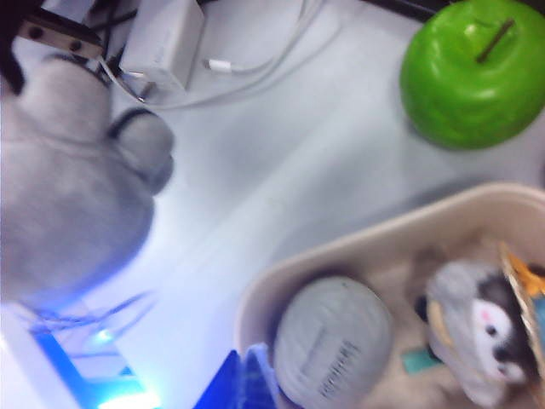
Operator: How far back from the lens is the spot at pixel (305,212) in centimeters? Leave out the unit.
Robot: 26.2
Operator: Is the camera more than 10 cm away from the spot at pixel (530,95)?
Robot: yes
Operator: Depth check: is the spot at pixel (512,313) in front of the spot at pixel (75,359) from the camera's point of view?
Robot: yes
